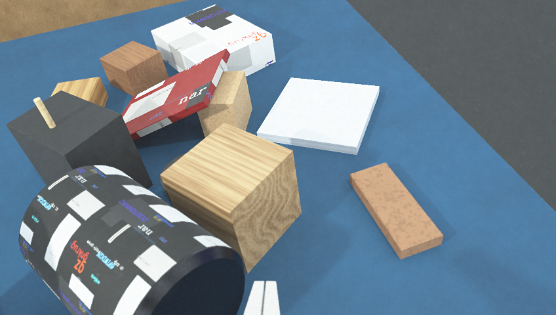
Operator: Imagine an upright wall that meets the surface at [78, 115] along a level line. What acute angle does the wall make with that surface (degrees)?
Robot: 90
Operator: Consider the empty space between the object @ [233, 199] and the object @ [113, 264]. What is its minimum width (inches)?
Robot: 0.3
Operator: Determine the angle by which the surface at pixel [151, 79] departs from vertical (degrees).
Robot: 0
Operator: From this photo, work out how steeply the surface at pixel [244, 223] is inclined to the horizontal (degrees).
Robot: 90
